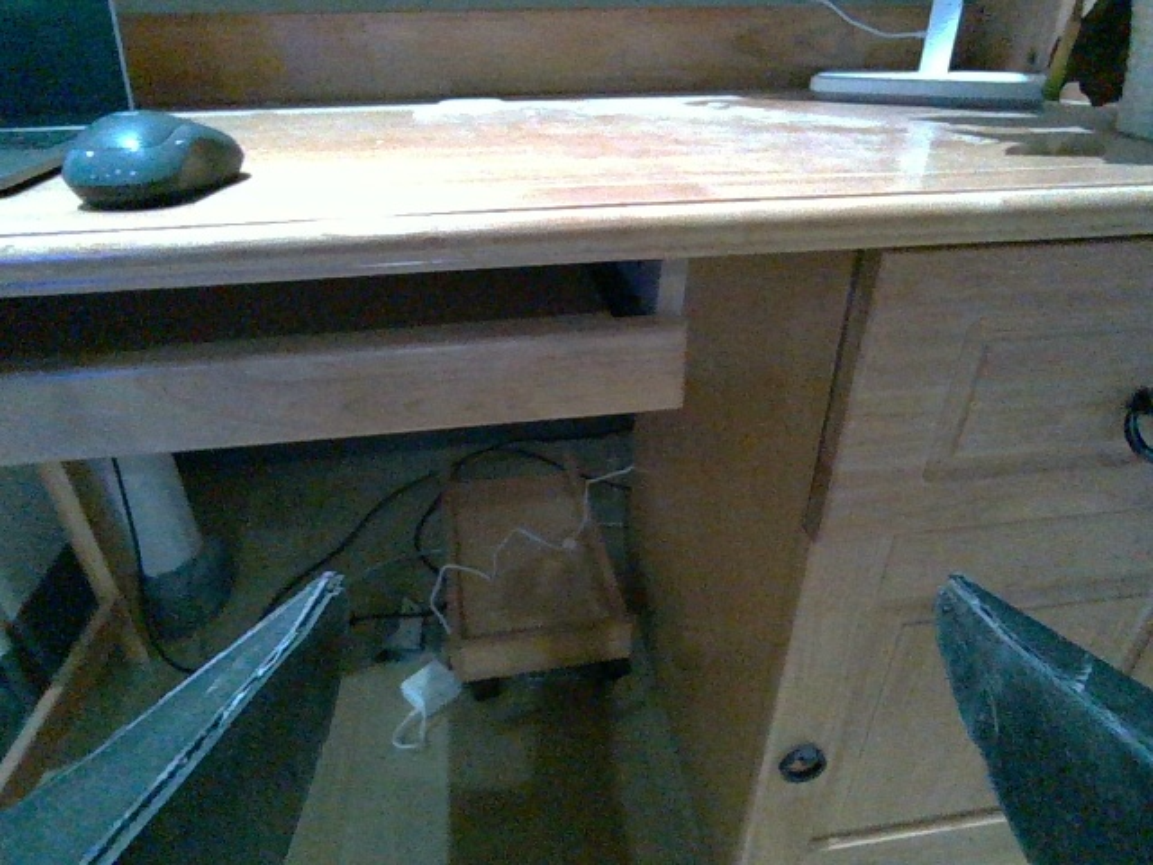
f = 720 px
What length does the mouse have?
7.9 cm
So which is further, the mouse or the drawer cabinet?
the drawer cabinet
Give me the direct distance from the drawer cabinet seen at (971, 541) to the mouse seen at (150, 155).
52.1 cm
